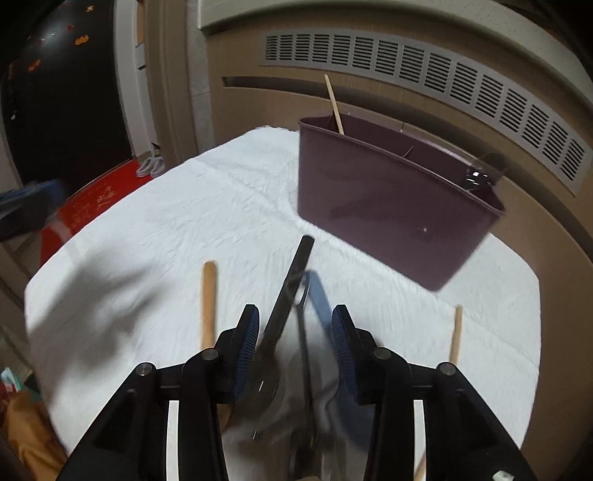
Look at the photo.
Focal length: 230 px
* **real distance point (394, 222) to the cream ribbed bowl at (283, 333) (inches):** Not in view
* **camera-to-wooden handle at (208, 296) distance (inches):** 6.8
* **point (276, 352) z distance from camera (inches):** 5.8
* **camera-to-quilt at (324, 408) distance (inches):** No quilt in this image
* **measured depth of the chopstick at (455, 333) (inches):** 6.1
* **pixel of the holder:** (393, 200)
